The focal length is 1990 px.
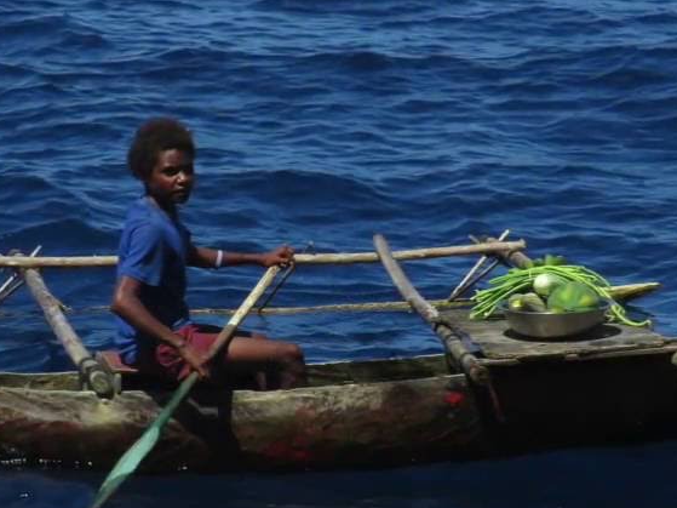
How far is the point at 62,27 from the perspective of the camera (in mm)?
17518

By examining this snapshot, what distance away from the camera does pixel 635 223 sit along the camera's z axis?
13102 mm

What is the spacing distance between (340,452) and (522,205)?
465cm

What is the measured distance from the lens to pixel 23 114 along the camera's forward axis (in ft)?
50.7

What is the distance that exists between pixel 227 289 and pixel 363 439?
3.27 metres

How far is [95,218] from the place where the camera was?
13.2m

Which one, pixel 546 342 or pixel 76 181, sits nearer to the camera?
pixel 546 342

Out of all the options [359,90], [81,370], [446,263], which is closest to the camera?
[81,370]

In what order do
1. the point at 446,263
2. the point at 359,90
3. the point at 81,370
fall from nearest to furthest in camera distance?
the point at 81,370
the point at 446,263
the point at 359,90

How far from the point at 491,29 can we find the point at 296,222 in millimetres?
4648

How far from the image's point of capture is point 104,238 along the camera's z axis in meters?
12.9

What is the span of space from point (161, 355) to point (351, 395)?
0.89 meters

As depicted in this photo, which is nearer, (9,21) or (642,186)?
(642,186)

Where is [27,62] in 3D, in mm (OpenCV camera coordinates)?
(-2606, -1601, 16677)

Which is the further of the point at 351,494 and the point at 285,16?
the point at 285,16

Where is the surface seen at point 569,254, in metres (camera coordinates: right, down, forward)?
(1.47, 0.00, 12.63)

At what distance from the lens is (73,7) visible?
1813 centimetres

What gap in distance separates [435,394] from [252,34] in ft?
28.3

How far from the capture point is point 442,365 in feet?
31.4

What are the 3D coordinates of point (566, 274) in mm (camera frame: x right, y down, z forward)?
(1080, 98, 9426)

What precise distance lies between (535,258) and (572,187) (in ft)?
4.46

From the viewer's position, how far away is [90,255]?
12.8m

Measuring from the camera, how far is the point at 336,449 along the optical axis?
9110 millimetres
